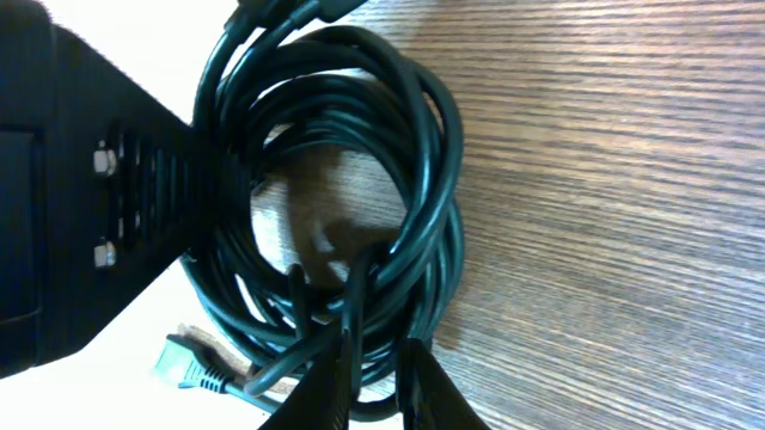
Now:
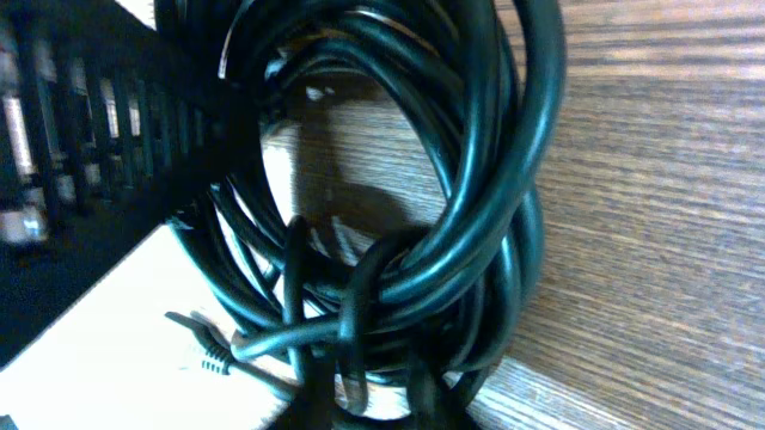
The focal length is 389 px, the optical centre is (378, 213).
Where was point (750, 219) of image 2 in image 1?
[510, 245]
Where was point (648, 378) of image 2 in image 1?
[468, 344]
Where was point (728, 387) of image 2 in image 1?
[505, 345]
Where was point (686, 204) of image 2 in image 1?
[482, 237]
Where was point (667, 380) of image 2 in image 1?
[477, 345]
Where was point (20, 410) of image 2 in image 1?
out of view
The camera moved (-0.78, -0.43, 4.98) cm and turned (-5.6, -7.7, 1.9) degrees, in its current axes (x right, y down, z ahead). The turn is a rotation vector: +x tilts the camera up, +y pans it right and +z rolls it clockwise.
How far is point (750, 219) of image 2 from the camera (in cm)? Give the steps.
In image 1: (510, 245)
Lens distortion: small
With the camera's turn undone = (510, 245) rotated by (5.6, 7.7, -1.9) degrees = (571, 202)
Parallax in x = 571 - 750 = -179 px
Pixels from centre = 571 - 378 = 193 px
Depth = (focal length × move right - pixels from centre × move ahead) / parallax = (389 × (-0.78) - 193 × 4.98) / (-179) = (-303.42 - 961.14) / (-179) = -1264.56 / (-179) = 7.1 cm
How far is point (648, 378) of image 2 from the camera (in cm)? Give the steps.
In image 1: (468, 344)
Lens distortion: small
With the camera's turn undone = (468, 344) rotated by (5.6, 7.7, -1.9) degrees = (526, 303)
Parallax in x = 526 - 648 = -122 px
Pixels from centre = 526 - 378 = 148 px
Depth = (focal length × move right - pixels from centre × move ahead) / parallax = (389 × (-0.78) - 148 × 4.98) / (-122) = (-303.42 - 737.04) / (-122) = -1040.46 / (-122) = 8.5 cm
